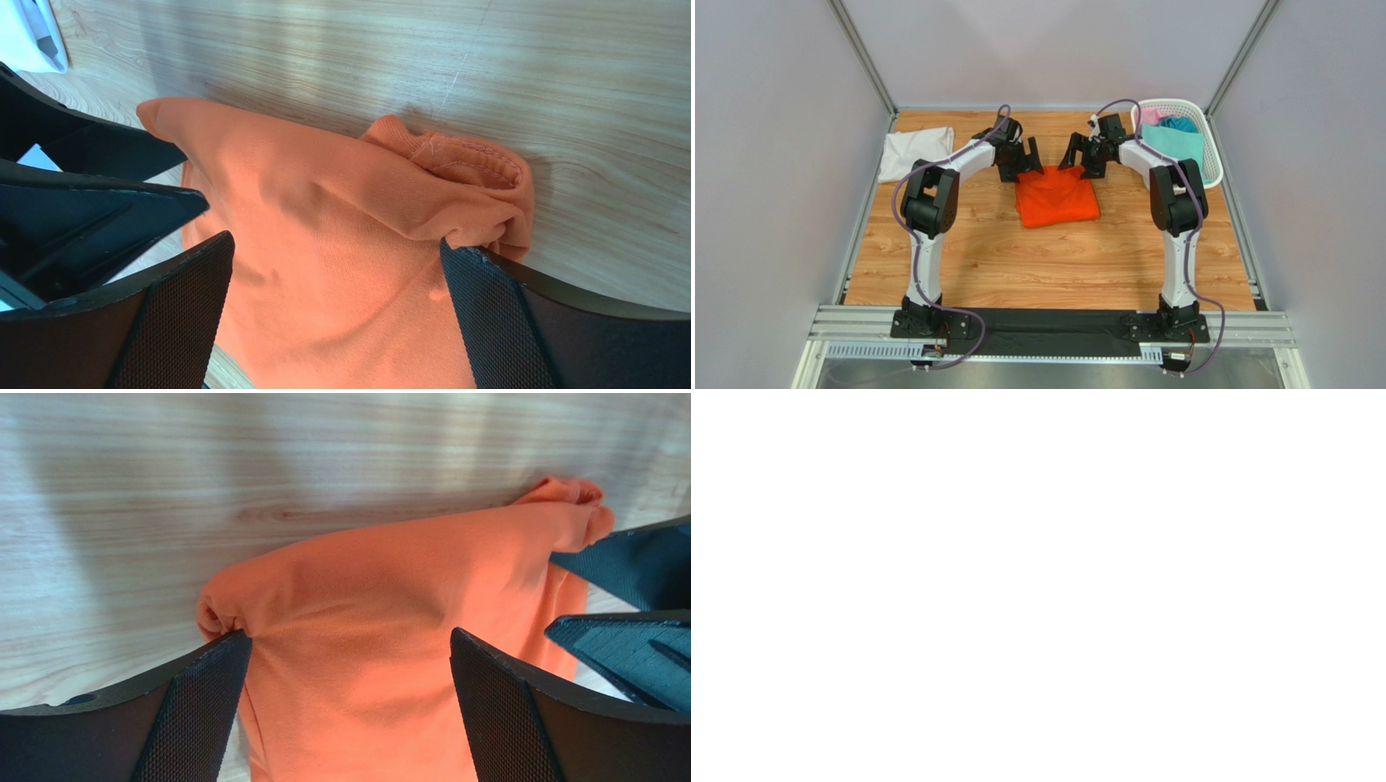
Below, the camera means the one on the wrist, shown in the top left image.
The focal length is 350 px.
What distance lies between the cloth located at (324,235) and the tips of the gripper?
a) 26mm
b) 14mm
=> b
